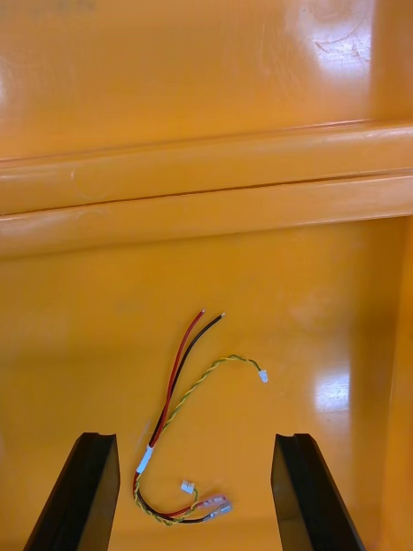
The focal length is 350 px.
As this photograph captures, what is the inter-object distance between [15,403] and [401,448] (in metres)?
0.25

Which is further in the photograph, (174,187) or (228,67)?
(228,67)

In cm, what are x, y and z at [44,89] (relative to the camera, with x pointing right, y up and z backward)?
(-7.7, 8.8, -16.2)

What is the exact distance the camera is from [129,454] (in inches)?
9.18

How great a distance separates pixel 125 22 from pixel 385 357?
0.763ft

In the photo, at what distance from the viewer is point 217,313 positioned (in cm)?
20.4

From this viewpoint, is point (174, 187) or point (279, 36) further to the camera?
point (279, 36)

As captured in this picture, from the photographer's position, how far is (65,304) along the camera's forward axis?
197 mm

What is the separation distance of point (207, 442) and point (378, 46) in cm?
24.4

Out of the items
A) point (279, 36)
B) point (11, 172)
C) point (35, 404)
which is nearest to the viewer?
point (11, 172)

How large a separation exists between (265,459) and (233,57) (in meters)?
0.24

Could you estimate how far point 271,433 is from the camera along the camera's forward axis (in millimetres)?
235

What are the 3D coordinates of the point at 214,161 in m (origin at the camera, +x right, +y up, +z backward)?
(0.002, 0.037, -0.115)

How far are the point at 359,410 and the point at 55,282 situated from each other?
0.684ft

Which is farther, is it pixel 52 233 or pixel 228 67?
pixel 228 67

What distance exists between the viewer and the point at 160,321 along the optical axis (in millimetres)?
203

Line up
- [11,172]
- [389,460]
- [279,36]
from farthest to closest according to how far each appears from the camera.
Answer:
[389,460] > [279,36] > [11,172]

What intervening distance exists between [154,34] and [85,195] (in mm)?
95

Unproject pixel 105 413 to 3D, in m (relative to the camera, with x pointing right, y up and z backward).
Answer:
(-0.065, -0.088, -0.222)

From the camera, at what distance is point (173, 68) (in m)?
0.16

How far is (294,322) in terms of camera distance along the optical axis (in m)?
0.21

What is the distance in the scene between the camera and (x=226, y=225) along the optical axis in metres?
0.12

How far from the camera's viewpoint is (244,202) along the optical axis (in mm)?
120
